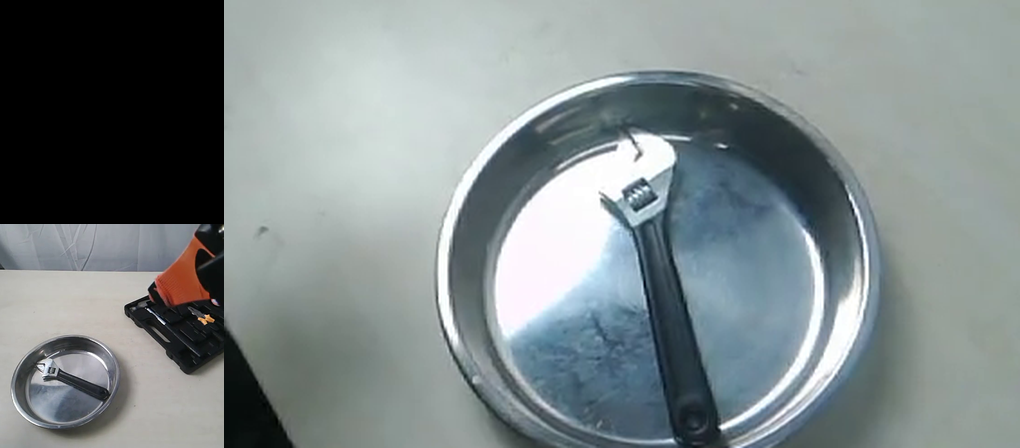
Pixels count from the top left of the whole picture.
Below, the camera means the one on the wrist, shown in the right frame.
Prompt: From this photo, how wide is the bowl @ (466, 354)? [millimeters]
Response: Close to 238 mm.

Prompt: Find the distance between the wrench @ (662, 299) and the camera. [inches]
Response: 19.2 in or so.

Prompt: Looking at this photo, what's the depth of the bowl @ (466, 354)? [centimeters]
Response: That's 48.3 cm.

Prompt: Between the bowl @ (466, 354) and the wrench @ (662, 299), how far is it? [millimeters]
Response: I get 112 mm.

